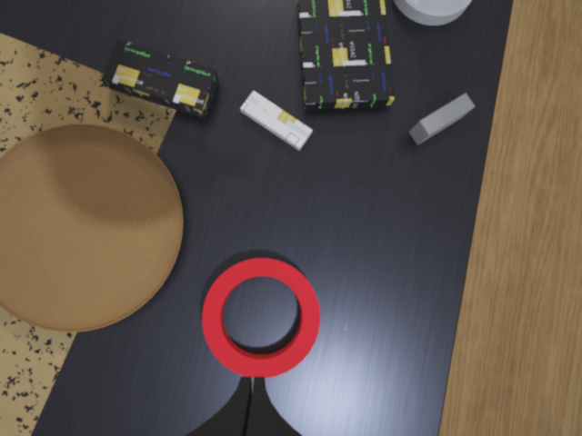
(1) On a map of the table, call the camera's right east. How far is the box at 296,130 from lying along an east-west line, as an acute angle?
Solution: Roughly 34 degrees.
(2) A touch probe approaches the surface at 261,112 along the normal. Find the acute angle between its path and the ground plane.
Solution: Roughly 90 degrees.
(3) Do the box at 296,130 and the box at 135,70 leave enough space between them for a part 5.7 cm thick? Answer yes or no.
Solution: No.
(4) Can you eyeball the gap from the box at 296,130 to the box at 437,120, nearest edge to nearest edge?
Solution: Roughly 10.2 cm.
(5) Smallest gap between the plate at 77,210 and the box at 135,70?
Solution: Roughly 4.1 cm.
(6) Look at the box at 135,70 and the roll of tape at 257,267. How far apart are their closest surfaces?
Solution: Roughly 15.2 cm.
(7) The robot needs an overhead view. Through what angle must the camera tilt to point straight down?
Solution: Roughly 8 degrees.
